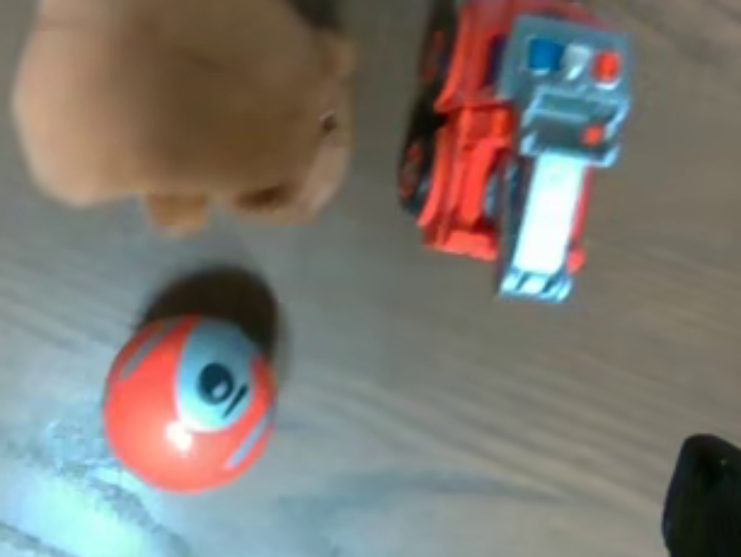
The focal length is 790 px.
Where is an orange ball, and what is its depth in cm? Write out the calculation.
Pixel: (190, 379)
Endpoints: (188, 318), (188, 490)
Span in the image = 490 − 318 = 172 px
Real span ≈ 5.4 cm
Depth = focal length × real span / span in the image = 790 × 5.4 / 172 = 24.8 cm
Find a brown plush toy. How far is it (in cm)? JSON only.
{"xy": [185, 110], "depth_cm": 21.6}
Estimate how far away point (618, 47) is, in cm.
24.0
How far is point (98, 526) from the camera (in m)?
0.298
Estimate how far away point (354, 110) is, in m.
0.305
